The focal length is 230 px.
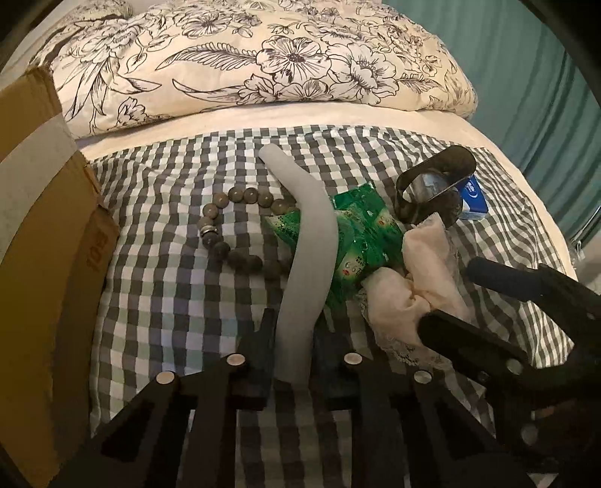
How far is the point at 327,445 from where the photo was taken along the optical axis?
0.282ft

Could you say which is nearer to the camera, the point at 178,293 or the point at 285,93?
the point at 178,293

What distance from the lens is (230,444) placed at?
0.156 ft

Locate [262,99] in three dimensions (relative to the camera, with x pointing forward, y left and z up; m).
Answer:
(0.271, 0.040, 0.224)

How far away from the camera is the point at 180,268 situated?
0.453 ft

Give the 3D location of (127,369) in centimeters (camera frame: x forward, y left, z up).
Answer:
(10.1, 9.8, -6.7)

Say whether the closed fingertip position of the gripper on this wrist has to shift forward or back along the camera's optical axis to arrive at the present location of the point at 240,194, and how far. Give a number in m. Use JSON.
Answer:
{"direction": "forward", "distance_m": 0.042}

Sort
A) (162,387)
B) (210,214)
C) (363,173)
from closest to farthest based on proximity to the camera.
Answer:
(162,387) < (210,214) < (363,173)

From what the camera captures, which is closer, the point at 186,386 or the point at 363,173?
the point at 186,386

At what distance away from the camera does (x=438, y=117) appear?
330mm

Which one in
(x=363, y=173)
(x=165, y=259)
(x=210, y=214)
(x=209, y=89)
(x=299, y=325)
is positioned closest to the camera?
(x=299, y=325)

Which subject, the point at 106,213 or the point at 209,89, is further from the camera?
the point at 209,89

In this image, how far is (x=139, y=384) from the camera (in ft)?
0.324

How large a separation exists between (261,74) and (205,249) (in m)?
0.249

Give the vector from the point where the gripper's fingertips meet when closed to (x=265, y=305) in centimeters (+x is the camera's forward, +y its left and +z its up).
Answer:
(0.1, 1.4, 0.7)

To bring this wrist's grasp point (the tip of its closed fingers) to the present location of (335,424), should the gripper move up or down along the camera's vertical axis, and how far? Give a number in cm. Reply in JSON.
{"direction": "down", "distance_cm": 4.9}

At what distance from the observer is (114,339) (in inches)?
4.28

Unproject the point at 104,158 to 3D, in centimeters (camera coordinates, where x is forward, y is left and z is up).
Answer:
(20.5, 24.0, 12.8)

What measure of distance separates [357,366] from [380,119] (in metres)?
0.338

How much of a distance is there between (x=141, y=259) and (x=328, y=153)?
189 mm

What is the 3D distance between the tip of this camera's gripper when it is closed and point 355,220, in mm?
71

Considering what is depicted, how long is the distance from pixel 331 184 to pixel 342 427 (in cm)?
17.7

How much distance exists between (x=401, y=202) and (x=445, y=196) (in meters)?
0.038

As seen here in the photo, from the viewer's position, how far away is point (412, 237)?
0.120 metres

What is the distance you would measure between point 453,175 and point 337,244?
106 millimetres

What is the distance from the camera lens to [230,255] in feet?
0.481

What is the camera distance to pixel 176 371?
0.107 metres
